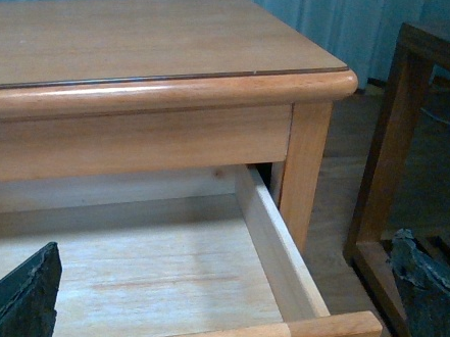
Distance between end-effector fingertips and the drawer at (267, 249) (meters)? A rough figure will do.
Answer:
0.30 m.
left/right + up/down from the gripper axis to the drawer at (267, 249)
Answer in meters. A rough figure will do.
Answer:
0.07 m right / 0.20 m down.
